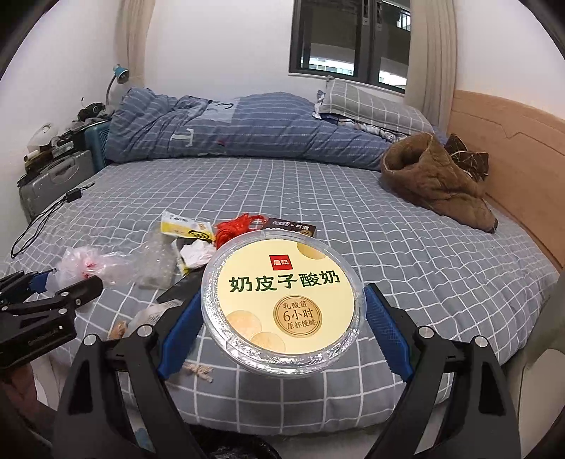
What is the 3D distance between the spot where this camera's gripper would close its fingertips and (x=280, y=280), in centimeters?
2.6

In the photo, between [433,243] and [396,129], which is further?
[396,129]

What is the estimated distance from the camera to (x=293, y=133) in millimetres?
870

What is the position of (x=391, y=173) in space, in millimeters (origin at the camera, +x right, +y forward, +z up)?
(362, 685, 200)

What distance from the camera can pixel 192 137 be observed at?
86.3cm

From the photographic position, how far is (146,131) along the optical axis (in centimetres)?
81.7

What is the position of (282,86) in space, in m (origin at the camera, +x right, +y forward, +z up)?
(-0.030, 1.091, 0.851)

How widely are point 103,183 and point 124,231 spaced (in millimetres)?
500

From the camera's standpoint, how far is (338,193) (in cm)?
67.4

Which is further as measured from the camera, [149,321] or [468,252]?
[468,252]

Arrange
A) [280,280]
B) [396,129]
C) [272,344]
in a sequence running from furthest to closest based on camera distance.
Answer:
[396,129] > [280,280] > [272,344]

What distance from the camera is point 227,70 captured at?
100.9 centimetres

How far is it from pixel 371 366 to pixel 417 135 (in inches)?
29.34

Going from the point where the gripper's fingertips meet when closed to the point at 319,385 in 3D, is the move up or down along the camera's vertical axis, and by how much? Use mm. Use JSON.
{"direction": "down", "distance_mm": 139}

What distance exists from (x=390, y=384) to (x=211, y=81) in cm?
149.5

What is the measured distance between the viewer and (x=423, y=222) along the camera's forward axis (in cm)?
52.7

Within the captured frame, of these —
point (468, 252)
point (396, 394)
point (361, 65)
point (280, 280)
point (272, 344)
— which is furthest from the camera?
point (361, 65)

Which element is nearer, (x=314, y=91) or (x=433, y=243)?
(x=433, y=243)

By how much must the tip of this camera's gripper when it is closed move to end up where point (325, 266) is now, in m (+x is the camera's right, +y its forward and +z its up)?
(0.020, -0.012, 0.017)

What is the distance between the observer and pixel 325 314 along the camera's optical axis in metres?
0.10

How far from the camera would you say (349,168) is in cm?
93.3

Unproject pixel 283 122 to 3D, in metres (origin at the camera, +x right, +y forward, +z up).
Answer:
(-0.020, 0.862, 0.466)

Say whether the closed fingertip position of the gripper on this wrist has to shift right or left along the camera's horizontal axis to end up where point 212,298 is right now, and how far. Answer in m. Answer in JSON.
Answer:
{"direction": "left", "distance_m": 0.036}

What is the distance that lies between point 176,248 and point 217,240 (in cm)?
7.2

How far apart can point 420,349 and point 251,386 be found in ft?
0.67

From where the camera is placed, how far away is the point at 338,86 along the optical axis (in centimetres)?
96.4

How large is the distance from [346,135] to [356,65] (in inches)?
26.69
